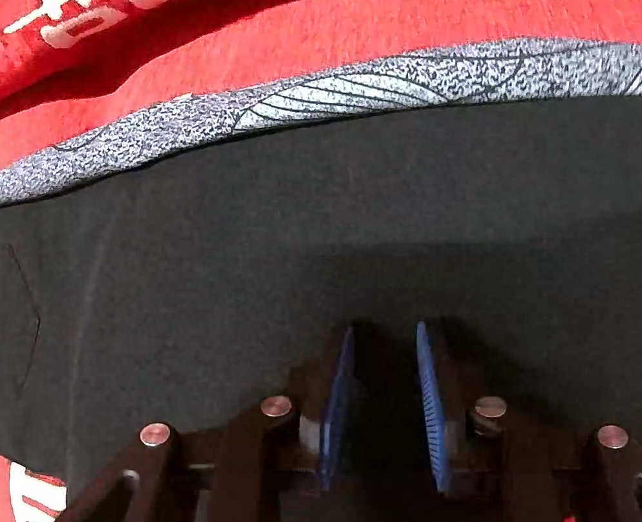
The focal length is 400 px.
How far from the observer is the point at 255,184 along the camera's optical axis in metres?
0.154

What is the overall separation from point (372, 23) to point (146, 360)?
19.0 centimetres

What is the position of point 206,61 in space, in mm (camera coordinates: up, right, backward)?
(112, -70, -205)

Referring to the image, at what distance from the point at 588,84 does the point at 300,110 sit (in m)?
0.114

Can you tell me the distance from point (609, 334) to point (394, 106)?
0.367ft

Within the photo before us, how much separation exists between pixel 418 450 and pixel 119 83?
29.5 cm

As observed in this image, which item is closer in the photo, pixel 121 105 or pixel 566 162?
pixel 566 162

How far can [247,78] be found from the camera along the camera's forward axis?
0.191 meters

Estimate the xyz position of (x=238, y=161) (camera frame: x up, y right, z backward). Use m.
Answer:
(0.040, -0.035, -0.159)

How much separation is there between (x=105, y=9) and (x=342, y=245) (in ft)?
0.636

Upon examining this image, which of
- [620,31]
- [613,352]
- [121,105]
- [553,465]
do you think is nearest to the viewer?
[553,465]

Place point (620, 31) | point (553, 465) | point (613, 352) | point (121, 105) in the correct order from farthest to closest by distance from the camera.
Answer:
point (121, 105)
point (620, 31)
point (613, 352)
point (553, 465)

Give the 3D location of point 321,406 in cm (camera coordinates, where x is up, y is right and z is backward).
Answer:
(-3.3, -0.1, -8.6)

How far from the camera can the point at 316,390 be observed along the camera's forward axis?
0.305 feet

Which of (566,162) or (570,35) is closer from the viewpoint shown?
(566,162)

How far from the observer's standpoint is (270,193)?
15.1 centimetres

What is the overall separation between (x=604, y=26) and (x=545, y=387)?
180 millimetres

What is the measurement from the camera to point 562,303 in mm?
110

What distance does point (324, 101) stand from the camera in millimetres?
141

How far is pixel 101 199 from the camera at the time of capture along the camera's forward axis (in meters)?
0.185

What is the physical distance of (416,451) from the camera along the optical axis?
0.115 meters

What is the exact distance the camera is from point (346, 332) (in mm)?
119

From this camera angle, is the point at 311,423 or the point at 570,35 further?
the point at 570,35
